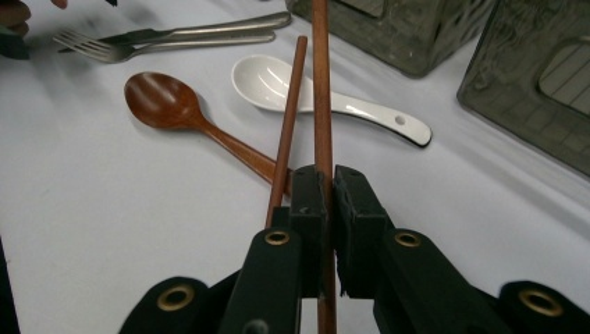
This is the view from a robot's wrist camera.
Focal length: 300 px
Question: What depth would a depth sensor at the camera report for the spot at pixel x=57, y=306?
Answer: 16 cm, roughly.

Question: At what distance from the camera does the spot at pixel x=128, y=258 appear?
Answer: It's about 17 cm away.

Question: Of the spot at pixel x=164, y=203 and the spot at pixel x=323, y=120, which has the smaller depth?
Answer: The spot at pixel x=323, y=120, I think.

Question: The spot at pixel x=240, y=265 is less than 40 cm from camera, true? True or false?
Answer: true

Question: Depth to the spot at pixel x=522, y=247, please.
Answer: 14 cm, roughly.

